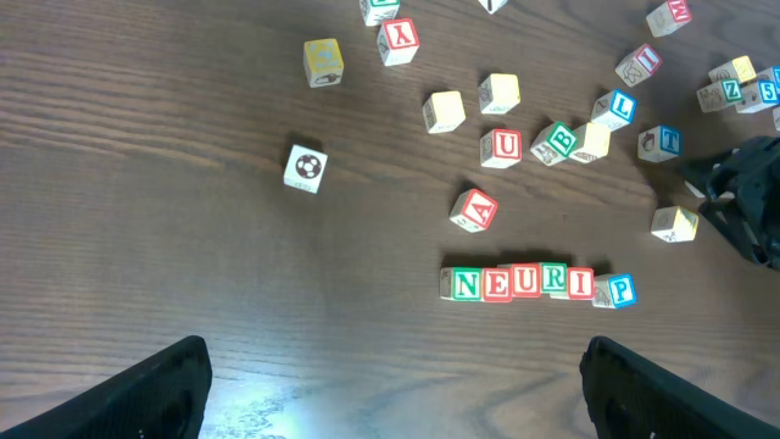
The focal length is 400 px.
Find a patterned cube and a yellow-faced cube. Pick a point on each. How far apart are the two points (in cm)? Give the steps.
Patterned cube: pixel (502, 140), depth: about 38.7 cm
Yellow-faced cube: pixel (323, 62), depth: about 35.5 cm
Offset in the image plane: about 18.1 cm
Depth offset = 38.7 - 35.5 = 3.2 cm
Straight-line distance = sqrt(offset in the image plane^2 + depth offset^2) = sqrt(18.1^2 + 3.2^2) = 18.4 cm
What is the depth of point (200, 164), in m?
0.34
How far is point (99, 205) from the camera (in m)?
0.32
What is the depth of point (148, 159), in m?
0.33
